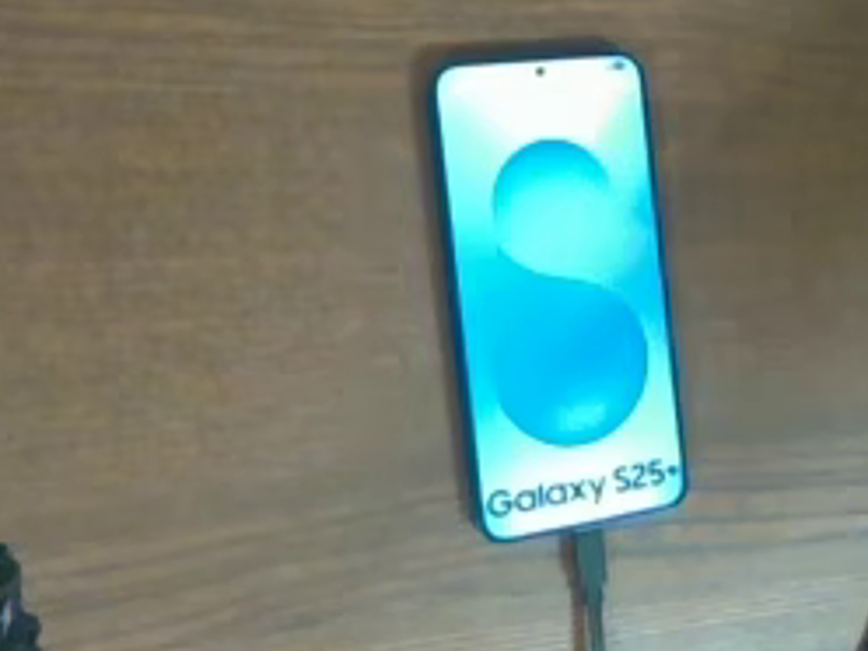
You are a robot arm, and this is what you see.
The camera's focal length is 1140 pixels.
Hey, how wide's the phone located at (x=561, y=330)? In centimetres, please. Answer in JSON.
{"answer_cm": 7.4}

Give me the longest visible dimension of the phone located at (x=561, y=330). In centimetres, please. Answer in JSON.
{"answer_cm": 15.6}

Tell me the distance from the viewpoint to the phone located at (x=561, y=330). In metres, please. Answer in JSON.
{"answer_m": 0.382}

